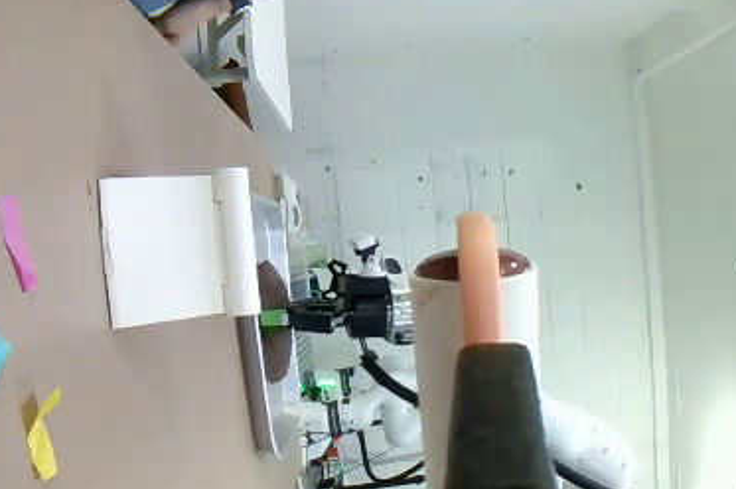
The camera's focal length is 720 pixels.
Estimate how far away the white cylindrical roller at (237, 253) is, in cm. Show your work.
Real size: about 10.6 cm
Edges: (229, 167), (243, 315)
Apparent size = sqrt((243 - 229)^2 + (315 - 167)^2) = 149 px
Depth = focal length * real size / apparent size = 720 * 10.6 / 149 = 51.2 cm
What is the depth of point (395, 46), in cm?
387.0
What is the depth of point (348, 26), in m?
3.77
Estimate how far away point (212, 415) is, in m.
0.70
